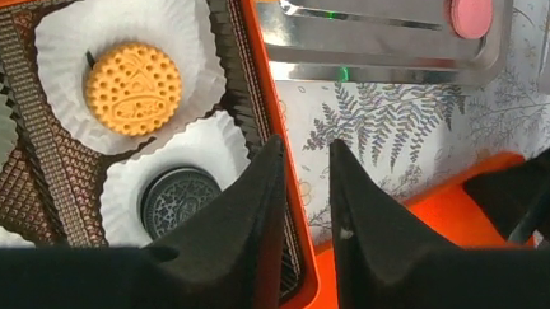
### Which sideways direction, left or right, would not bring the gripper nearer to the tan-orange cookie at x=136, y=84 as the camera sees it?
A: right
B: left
A

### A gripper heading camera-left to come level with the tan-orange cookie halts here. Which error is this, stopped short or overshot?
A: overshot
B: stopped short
B

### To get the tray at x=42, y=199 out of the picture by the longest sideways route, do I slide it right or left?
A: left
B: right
B

